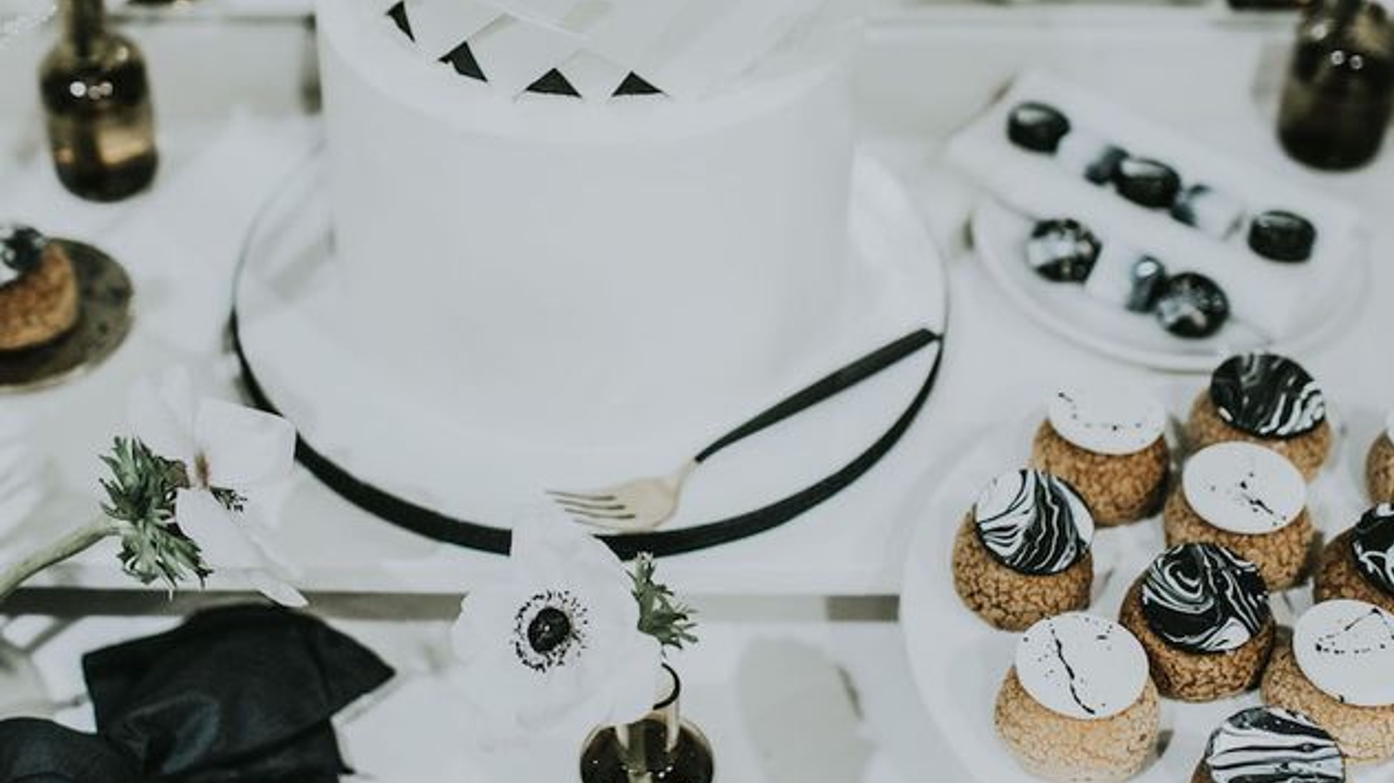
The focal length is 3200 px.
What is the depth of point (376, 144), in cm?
131.8
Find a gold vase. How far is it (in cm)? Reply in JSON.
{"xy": [98, 104], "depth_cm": 150.9}
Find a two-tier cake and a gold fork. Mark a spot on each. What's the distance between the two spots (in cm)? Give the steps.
Two-tier cake: at (594, 38), depth ≈ 126.2 cm
Gold fork: at (667, 488), depth ≈ 135.3 cm
Difference in the image plane ≈ 18.7 cm
Depth difference = 135.3 - 126.2 = 9.1 cm
Total distance = √(difference in the image plane² + depth difference²) = √(18.7² + 9.1²) = 20.8 cm
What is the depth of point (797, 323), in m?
1.400
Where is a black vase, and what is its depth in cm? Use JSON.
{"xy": [1342, 84], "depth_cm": 158.5}
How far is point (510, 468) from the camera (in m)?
1.367
